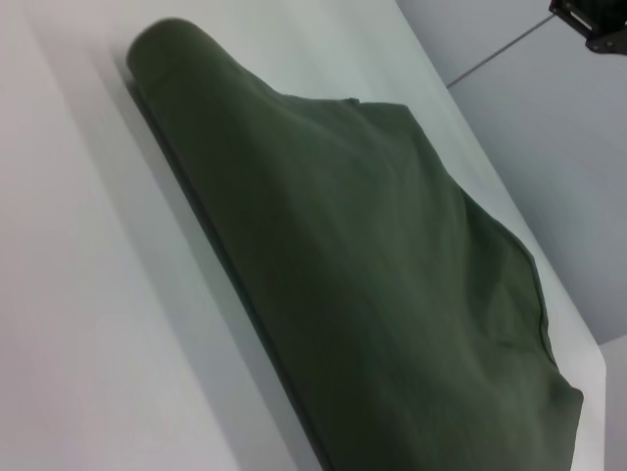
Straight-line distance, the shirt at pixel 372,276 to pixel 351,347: 2.8cm.
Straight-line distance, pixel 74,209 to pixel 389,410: 11.6cm.
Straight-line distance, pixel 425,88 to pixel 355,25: 13.9cm.
